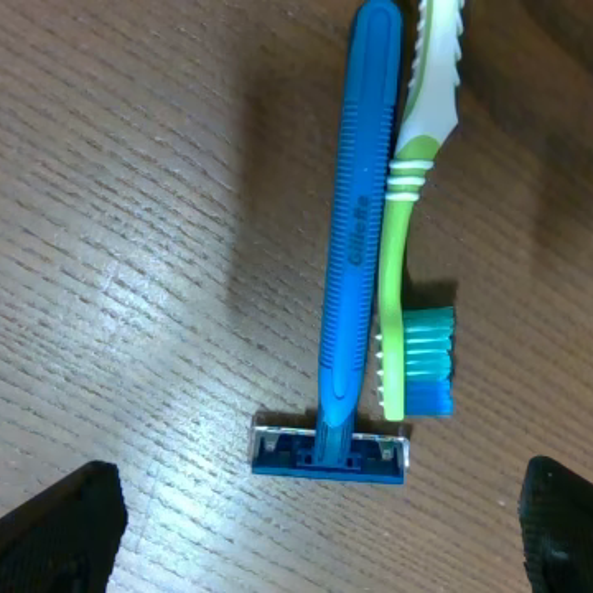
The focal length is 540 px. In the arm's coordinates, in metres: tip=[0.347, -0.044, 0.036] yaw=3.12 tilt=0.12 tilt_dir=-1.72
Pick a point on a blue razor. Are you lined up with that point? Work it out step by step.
Blue razor: at (325, 453)
Spot straight below the gripper: (303, 366)
Offset right in the image ≈ 0.005 m
Offset up in the image ≈ -0.017 m
Image right, in the arm's axes = (cos(yaw), sin(yaw)) = (cos(3.12), sin(3.12)) = (-1.000, 0.022)
Image up, in the arm's axes = (-sin(yaw), cos(yaw)) = (-0.022, -1.000)
Move = offset right * image right + offset up * image up = 0.005 * (-1.000, 0.022) + (-0.017) * (-0.022, -1.000) = (-0.005, 0.017) m
Target = tip + move = (0.347, -0.044) + (-0.005, 0.017) = (0.342, -0.027) m
Length of the move = sqrt((-0.005)^2 + 0.017^2) = 0.018 m
Lined up (within 0.02 m)? 0.018 < 0.02, so yes
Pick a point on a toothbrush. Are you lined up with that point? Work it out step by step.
Toothbrush: at (415, 330)
Spot straight below the gripper: (303, 366)
Offset right in the image ≈ 0.027 m
Offset up in the image ≈ 0.015 m
Image right, in the arm's axes = (cos(yaw), sin(yaw)) = (cos(3.12), sin(3.12)) = (-1.000, 0.022)
Image up, in the arm's axes = (-sin(yaw), cos(yaw)) = (-0.022, -1.000)
Move = offset right * image right + offset up * image up = 0.027 * (-1.000, 0.022) + 0.015 * (-0.022, -1.000) = (-0.027, -0.014) m
Target = tip + move = (0.347, -0.044) + (-0.027, -0.014) = (0.320, -0.058) m
Length of the move = sqrt((-0.027)^2 + (-0.014)^2) = 0.030 m
Lined up (within 0.02 m)? 0.030 >= 0.02, so no
